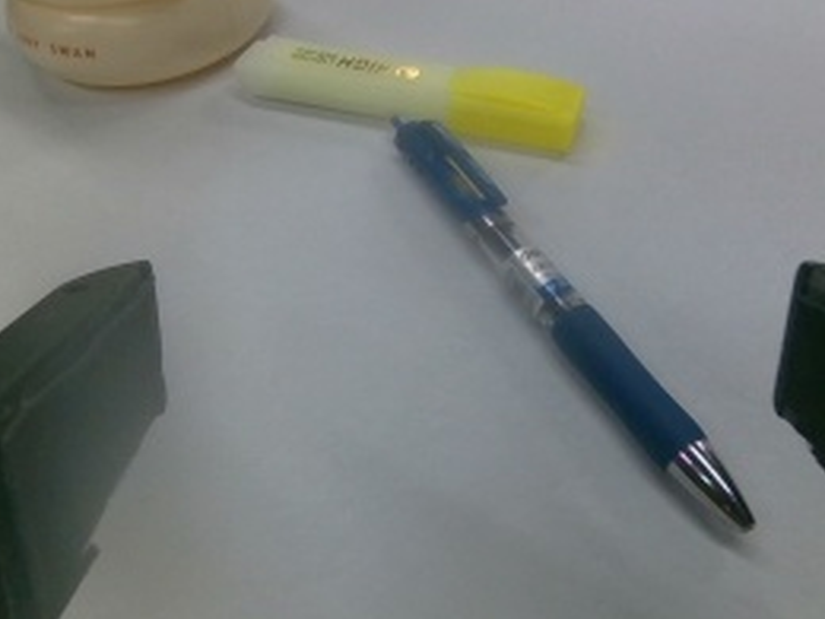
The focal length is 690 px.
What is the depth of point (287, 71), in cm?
23.4
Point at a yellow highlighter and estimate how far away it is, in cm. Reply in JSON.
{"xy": [502, 106], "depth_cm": 21.1}
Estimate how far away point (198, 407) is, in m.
0.157
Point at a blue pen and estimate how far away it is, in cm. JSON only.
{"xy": [642, 404], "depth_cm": 13.9}
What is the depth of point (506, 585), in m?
0.125
